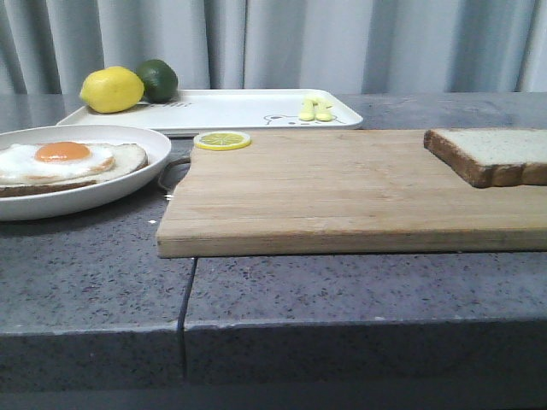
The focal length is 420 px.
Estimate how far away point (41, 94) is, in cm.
78.9
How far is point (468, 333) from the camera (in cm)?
21.3
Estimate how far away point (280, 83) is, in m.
0.825
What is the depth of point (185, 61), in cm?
76.0
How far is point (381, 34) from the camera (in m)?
0.811
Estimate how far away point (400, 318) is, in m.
0.210
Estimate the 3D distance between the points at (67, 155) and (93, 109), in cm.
28.8
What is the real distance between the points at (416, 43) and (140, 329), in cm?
80.1
